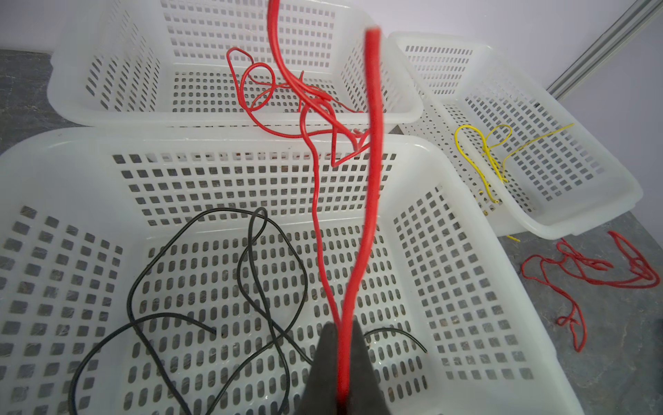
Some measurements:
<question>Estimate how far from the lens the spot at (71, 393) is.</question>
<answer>5.9 inches.</answer>
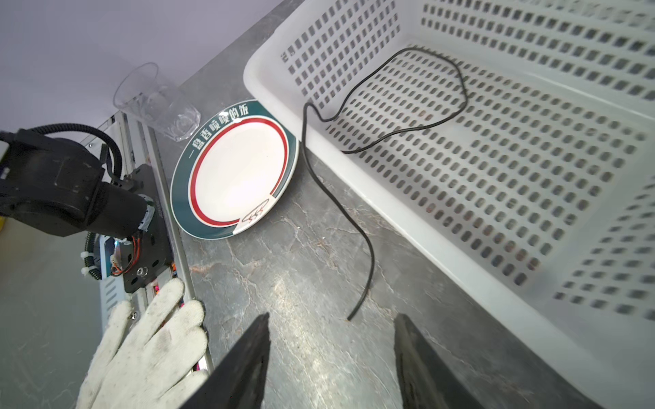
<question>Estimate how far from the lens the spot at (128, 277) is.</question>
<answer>12.0 inches.</answer>
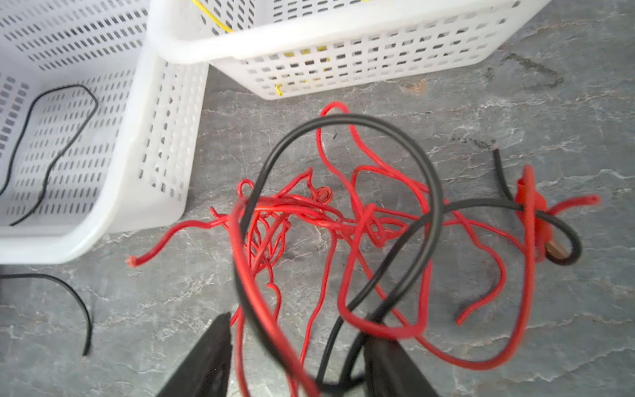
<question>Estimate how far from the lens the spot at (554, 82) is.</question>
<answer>8.1 inches.</answer>
